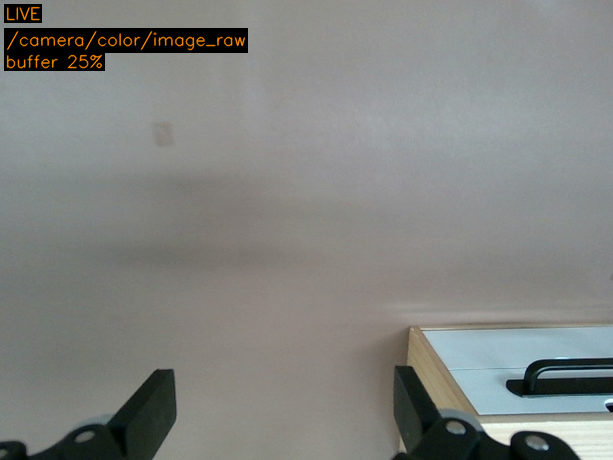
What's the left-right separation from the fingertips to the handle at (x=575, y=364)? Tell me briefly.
Approximately 30.3 centimeters right.
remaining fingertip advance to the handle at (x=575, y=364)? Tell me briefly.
Roughly 23.4 centimeters.
